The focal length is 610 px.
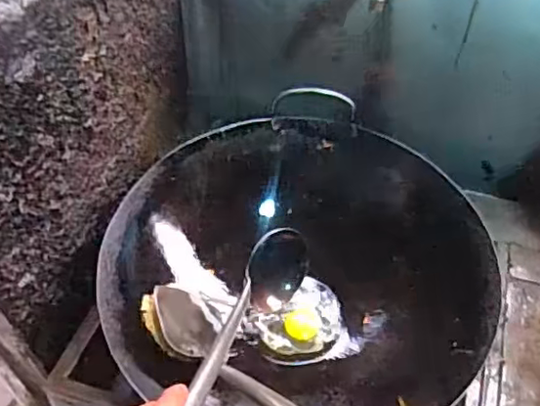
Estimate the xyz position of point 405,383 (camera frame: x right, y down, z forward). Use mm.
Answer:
(158, 209, 692)

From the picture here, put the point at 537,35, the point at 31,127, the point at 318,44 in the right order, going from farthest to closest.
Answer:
the point at 318,44
the point at 537,35
the point at 31,127

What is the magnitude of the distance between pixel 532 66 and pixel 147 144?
1.861 feet

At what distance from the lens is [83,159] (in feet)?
2.508

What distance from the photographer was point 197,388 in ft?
1.757

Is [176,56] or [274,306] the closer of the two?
[274,306]

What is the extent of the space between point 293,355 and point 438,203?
0.277 m

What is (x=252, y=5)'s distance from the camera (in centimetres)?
90.6

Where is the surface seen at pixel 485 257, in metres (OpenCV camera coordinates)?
(0.266, 0.067, 0.735)

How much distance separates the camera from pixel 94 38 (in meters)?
0.719

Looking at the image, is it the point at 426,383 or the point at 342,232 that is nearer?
the point at 426,383

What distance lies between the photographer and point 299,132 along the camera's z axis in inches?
34.39

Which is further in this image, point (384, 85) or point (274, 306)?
point (384, 85)

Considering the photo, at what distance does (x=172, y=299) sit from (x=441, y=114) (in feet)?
1.630

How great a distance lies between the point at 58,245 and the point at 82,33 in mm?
249

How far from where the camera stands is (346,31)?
0.897 metres

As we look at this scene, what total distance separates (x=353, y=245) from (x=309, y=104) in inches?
8.20

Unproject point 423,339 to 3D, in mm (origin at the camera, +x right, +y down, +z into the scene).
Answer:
(188, 168, 730)

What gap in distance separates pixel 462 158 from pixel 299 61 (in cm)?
30.1

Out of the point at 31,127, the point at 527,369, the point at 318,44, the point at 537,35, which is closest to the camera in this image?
the point at 31,127

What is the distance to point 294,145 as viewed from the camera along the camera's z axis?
87.6cm

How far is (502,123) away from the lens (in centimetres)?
91.1

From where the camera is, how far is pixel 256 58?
0.938m
